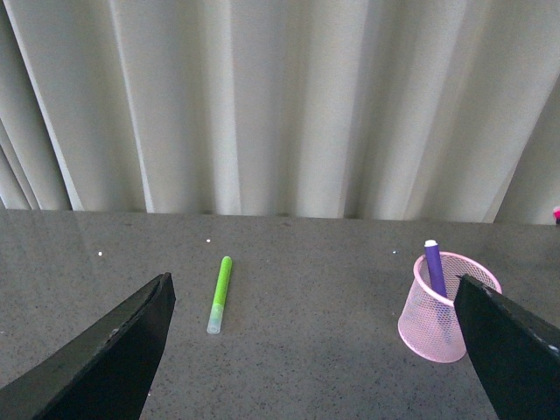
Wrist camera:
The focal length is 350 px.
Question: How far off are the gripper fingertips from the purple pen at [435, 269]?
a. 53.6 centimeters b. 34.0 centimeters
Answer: b. 34.0 centimeters

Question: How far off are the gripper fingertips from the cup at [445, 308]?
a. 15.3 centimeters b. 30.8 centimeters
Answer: b. 30.8 centimeters

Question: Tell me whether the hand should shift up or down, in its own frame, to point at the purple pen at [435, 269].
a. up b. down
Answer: b. down

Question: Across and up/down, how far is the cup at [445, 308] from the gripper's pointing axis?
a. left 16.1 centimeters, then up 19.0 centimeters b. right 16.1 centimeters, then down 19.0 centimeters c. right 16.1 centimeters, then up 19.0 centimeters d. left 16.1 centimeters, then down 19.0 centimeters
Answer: b. right 16.1 centimeters, then down 19.0 centimeters

